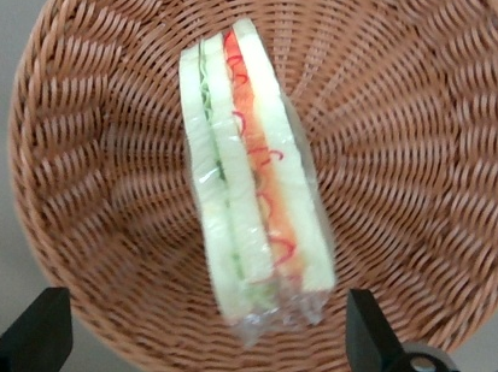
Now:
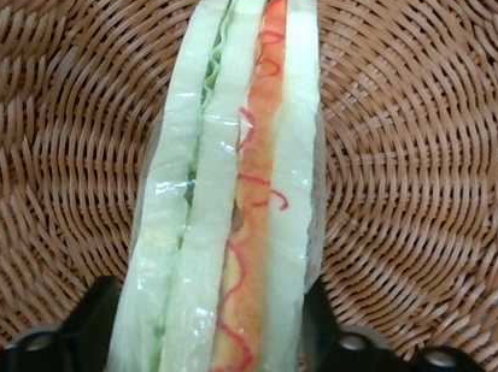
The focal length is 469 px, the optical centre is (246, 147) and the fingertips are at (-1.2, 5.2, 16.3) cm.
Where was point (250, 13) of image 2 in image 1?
[215, 51]
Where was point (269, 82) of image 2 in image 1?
[243, 88]
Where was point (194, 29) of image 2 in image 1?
[183, 77]
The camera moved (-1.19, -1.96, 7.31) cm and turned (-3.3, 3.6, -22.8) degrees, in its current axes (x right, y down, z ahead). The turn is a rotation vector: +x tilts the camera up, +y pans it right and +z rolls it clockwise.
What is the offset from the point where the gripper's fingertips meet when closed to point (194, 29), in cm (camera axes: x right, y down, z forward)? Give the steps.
Match in image 1: (183, 77)
Lens distortion: small
With the camera's turn undone = (183, 77) rotated by (3.3, -3.6, 22.8) degrees = (191, 24)
Shift in y = 24 - 29 = -5 px, too small to triangulate
Estimated depth ≈ 16.5 cm
Right of the camera = (x - centre x) * depth / focal length = (194 - 246) * 16.5 / 469 = -1.8 cm
Down from the camera = (y - centre y) * depth / focal length = (29 - 147) * 16.5 / 469 = -4.2 cm
From the fingertips = (right, down, depth) - fingertips = (-1.8, -4.2, 16.5) - (-1.2, 5.2, 16.3) = (-0.6, -9.4, 0.2) cm
If I closed now, would that point be between the fingertips? no
